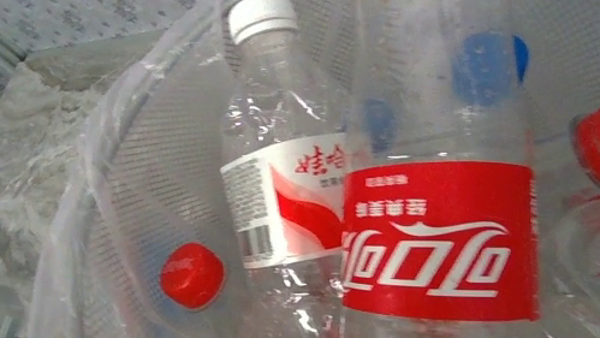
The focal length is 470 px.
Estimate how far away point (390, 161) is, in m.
0.15
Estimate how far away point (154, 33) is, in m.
0.74
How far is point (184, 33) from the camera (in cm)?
23.1
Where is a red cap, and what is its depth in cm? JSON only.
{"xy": [192, 270], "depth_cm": 22.0}
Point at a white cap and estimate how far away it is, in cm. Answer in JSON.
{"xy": [267, 11], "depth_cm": 21.2}
